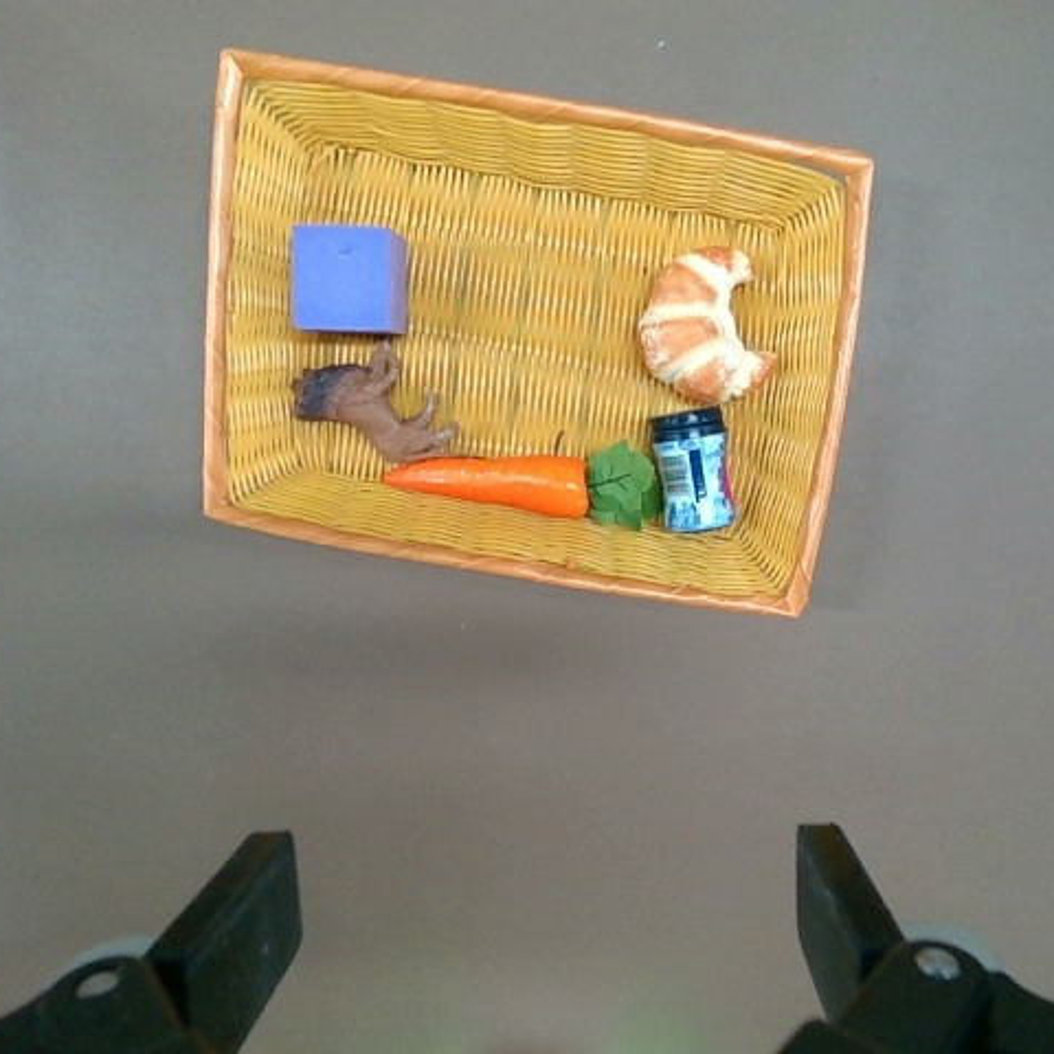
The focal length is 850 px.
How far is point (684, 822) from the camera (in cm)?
63.8
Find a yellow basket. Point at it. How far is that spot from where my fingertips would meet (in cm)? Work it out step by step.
Where the fingertips would meet: pixel (550, 839), depth ≈ 16.4 cm
Yellow basket: pixel (541, 209), depth ≈ 56.9 cm
Ahead = object depth − fingertip depth = 56.9 − 16.4 = 40.5 cm
Right of the fingertips ≈ -3.3 cm
Down from the fingertips ≈ -27.5 cm
Straight-line distance = √(ahead² + right² + down²) = √(40.5² + (-3.3)² + (-27.5)²) = 49.1 cm
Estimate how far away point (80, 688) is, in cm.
62.4
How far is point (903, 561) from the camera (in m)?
0.61
